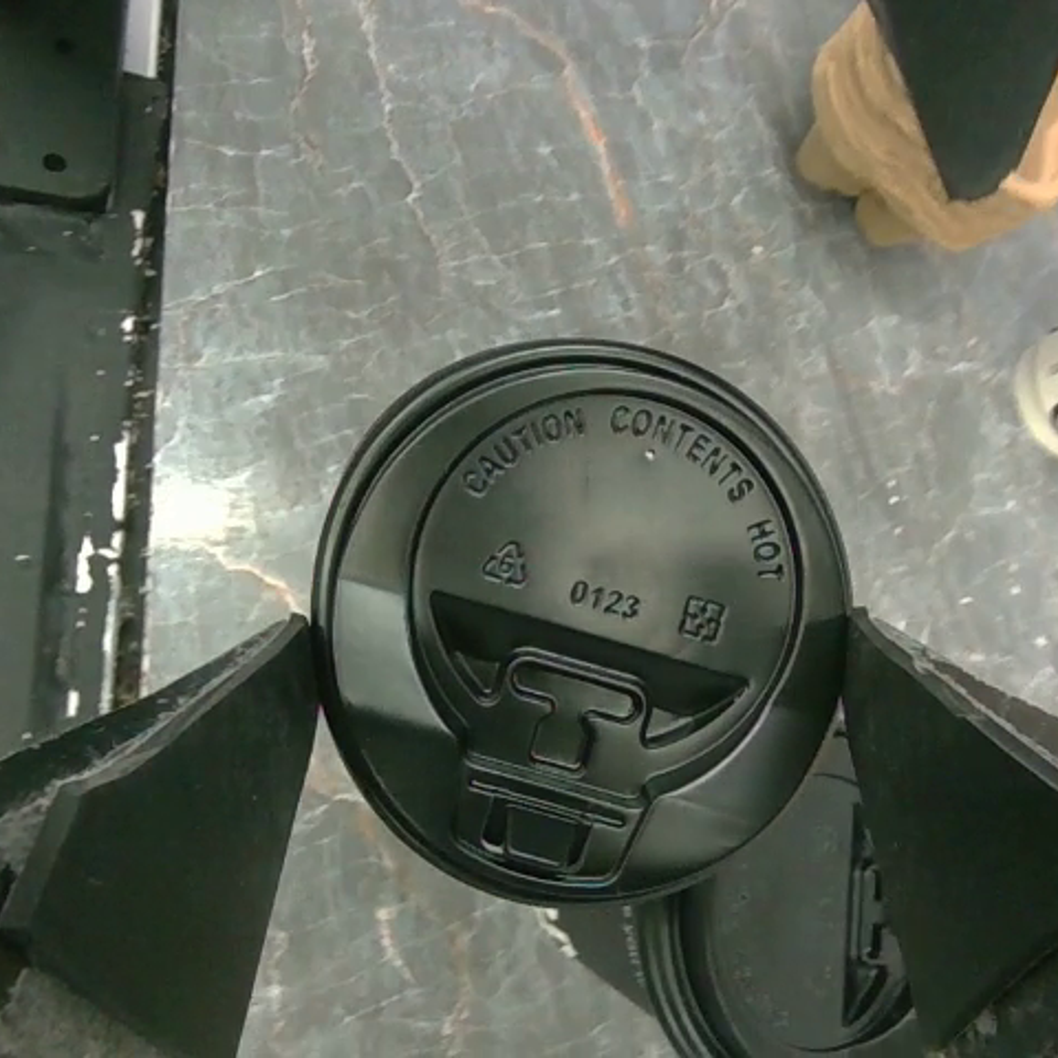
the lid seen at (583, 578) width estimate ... 7.9 centimetres
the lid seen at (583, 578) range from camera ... 14.1 centimetres
